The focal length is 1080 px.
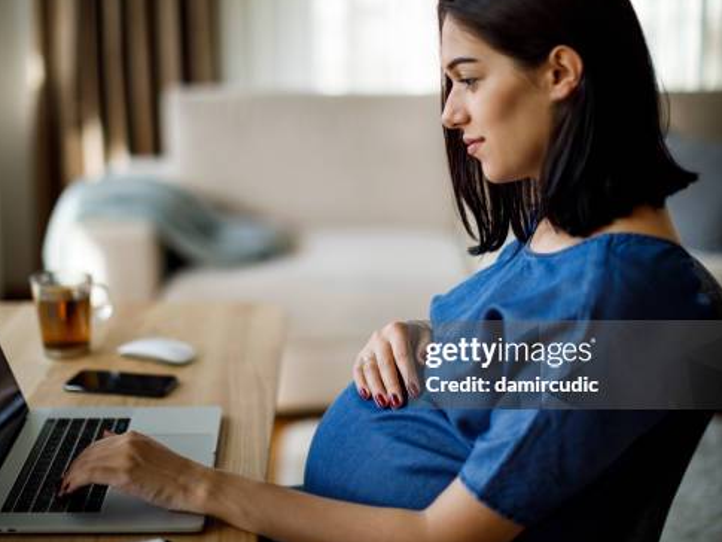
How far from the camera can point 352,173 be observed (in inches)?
126

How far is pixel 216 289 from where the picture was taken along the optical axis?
2.70 m

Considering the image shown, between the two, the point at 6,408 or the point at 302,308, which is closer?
the point at 6,408

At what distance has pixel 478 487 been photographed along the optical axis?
86cm

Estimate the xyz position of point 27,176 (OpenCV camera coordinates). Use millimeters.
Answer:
(-1178, -334, 3792)

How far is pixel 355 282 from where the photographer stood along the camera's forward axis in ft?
8.87

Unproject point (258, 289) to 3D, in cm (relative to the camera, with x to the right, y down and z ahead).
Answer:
(-26, 5, 269)

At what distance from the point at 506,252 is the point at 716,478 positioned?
147 centimetres

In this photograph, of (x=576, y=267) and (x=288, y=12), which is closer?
(x=576, y=267)

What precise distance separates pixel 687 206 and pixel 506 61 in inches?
80.2

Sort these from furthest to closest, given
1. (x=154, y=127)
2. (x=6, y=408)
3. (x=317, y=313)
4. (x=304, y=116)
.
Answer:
(x=154, y=127) → (x=304, y=116) → (x=317, y=313) → (x=6, y=408)

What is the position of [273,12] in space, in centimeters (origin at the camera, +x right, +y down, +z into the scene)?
(-32, -93, 389)

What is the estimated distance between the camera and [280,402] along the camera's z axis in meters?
2.68

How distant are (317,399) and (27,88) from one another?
5.73ft

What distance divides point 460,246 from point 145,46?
1.40 metres

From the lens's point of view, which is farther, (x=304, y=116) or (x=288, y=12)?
(x=288, y=12)

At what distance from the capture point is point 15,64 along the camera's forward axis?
12.2 feet

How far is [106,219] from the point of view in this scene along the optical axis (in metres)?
2.74

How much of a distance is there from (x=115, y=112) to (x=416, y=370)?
9.35ft

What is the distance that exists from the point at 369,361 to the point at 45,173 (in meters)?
2.87

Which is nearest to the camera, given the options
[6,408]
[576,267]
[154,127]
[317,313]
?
[576,267]

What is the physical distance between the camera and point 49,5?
3.63 meters

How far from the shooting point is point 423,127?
126 inches
